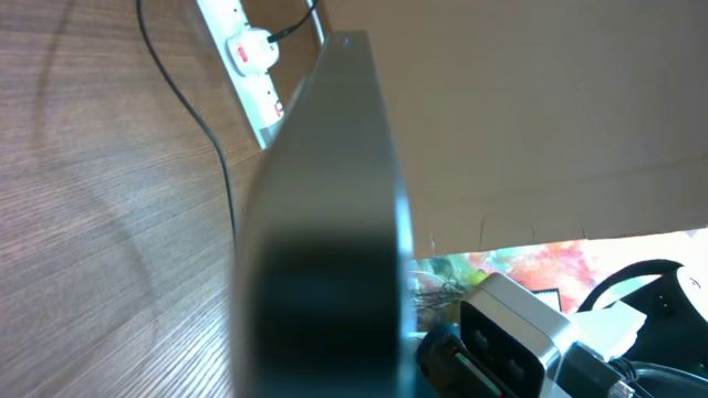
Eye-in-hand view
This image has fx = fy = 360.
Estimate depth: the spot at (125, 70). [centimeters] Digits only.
33.0
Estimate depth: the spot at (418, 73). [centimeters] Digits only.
72.7
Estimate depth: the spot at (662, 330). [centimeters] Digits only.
17.8
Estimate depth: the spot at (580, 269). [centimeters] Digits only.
210.8
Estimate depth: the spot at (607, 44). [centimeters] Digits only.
62.5
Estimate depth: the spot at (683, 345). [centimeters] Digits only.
17.1
